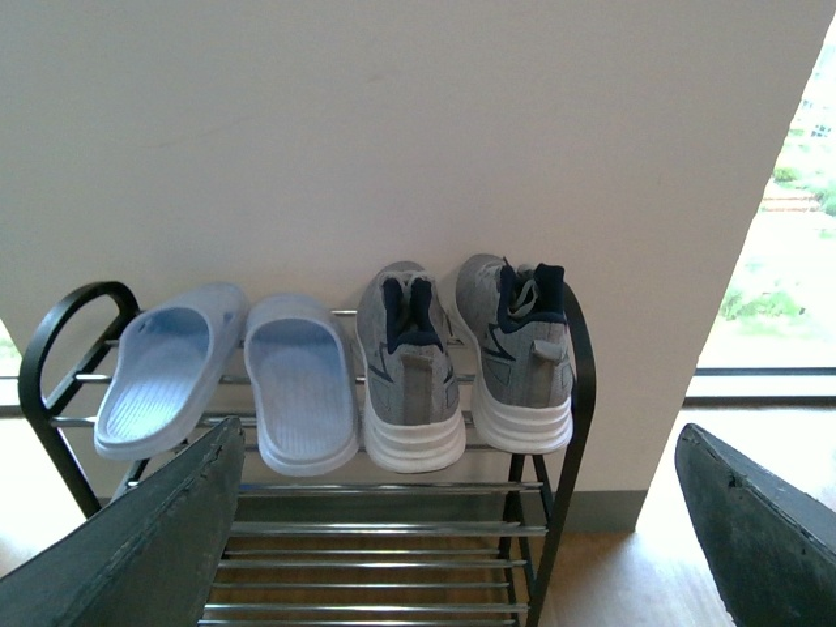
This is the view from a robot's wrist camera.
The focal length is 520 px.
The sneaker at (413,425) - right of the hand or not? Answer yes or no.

no

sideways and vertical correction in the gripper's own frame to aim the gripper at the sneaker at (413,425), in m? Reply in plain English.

The sideways and vertical offset from the gripper's axis to the sneaker at (413,425) is 0.013 meters left and 0.207 meters down.

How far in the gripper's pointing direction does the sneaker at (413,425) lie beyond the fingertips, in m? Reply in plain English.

Projected onto the approach axis, the distance from the fingertips to the sneaker at (413,425) comes to 0.237 meters.

